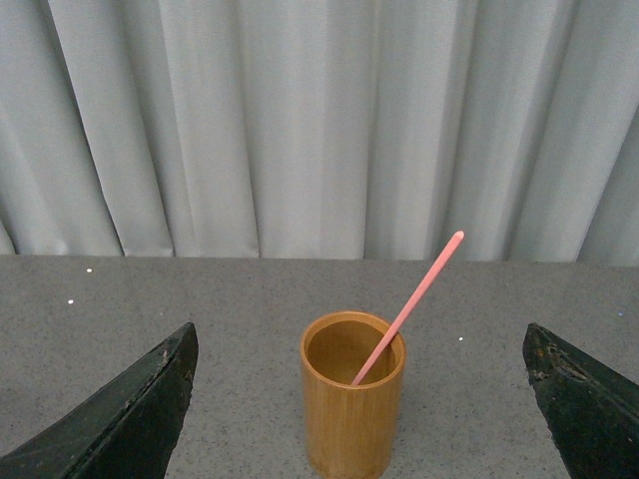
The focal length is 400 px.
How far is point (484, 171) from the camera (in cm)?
60.5
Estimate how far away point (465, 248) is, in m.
0.674
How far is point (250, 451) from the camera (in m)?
0.368
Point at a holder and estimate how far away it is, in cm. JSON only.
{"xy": [351, 400], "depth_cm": 28.5}
